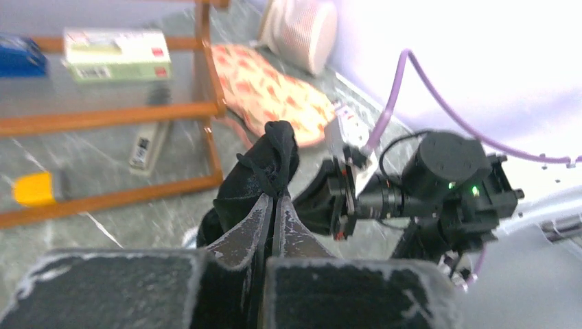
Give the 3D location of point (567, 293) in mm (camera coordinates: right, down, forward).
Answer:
(576, 265, 611)

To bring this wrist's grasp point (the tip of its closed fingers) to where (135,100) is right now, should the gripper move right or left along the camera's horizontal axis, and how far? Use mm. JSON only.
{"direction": "left", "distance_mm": 189}

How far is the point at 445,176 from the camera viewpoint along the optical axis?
10.82 inches

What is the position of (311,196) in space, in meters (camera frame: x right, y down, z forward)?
(0.027, 0.037, 0.366)

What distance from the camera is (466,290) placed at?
21.31 inches

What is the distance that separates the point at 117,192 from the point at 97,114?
140 millimetres

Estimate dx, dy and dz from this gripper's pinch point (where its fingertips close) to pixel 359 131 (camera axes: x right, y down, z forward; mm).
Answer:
(75, -51, 142)

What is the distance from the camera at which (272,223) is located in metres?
0.11

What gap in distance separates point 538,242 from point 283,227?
0.81 metres

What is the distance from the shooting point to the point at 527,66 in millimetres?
545

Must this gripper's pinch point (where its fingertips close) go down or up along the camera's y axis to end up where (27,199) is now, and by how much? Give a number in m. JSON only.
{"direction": "down", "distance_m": 0.026}

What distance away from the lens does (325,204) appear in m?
0.34

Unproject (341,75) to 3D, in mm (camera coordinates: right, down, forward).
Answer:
(140, -249, 806)

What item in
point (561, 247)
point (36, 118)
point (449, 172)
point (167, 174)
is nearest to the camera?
point (449, 172)

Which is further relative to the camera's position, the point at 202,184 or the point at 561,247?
the point at 561,247

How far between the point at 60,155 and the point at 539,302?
2.981ft

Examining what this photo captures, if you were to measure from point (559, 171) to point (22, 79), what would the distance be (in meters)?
0.61

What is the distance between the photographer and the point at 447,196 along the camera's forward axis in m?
0.31

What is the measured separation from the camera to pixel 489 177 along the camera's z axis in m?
0.34

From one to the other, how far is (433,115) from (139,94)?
63.7 centimetres

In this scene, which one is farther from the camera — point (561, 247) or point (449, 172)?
point (561, 247)

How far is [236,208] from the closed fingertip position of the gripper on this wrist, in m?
0.02

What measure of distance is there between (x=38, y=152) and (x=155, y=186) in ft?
0.61

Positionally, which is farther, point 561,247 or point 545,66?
point 561,247

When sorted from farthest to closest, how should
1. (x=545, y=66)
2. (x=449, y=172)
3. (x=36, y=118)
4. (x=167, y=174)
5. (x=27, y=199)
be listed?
(x=545, y=66) → (x=167, y=174) → (x=27, y=199) → (x=36, y=118) → (x=449, y=172)

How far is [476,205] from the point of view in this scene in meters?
0.33

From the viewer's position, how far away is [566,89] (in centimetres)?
53.2
